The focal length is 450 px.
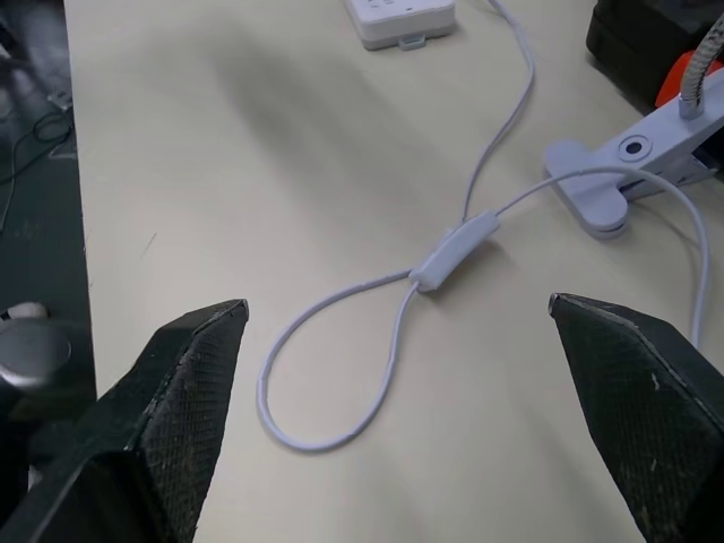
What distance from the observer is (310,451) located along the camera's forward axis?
0.705ft

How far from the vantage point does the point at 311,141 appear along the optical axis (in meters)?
0.332

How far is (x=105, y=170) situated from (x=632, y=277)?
36.3 centimetres

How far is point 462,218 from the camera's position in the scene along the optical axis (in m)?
0.278

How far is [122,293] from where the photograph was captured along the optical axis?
0.896ft

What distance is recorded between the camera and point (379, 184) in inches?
11.93

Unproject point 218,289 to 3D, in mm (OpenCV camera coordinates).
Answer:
(-83, 11, 269)

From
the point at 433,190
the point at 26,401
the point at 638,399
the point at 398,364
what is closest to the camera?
the point at 638,399

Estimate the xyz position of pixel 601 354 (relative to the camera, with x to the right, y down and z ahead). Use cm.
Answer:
(4.5, 1.5, 8.1)

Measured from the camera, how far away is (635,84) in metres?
0.319

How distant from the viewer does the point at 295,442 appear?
217 mm

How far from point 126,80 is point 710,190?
18.11 inches

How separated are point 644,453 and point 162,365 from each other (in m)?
0.076

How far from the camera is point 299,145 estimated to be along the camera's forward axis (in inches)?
13.01

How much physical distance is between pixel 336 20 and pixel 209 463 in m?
0.433

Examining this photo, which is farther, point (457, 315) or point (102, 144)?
point (102, 144)

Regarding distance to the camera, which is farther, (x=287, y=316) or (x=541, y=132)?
(x=541, y=132)

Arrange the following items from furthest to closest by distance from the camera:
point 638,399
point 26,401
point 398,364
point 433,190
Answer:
point 26,401
point 433,190
point 398,364
point 638,399

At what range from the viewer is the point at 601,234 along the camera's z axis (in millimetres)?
262

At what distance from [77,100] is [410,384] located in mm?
374

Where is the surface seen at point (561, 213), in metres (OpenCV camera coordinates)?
(0.128, -0.036, 0.277)

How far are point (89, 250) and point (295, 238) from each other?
0.138 m

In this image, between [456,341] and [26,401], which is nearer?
[456,341]
